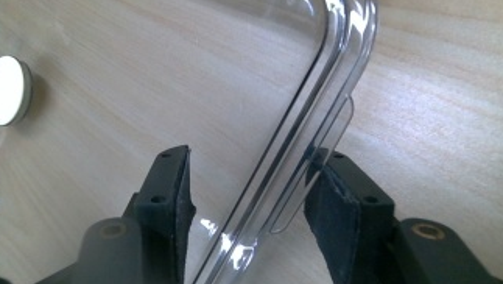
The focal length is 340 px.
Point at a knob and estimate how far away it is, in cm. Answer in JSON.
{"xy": [7, 89], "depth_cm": 18.4}
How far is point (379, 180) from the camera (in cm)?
10.2
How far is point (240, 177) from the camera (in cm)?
12.1
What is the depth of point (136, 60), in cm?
15.1
